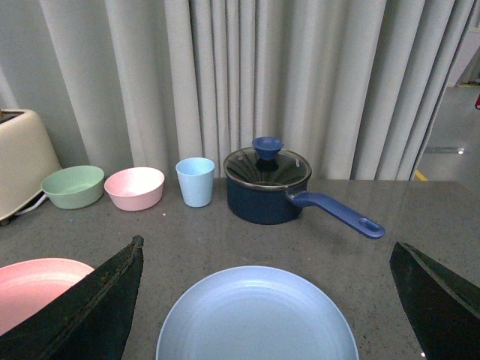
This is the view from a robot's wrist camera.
Weighing the light blue plate seen at 255,315 against the pink plate seen at 34,289, the one closer to the hand is the light blue plate.
From the viewpoint of this photo, the lidded blue pot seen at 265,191 is 0.514 meters away.
The lateral shift required before the jaws line up with the lidded blue pot is 0.034 meters to the right.
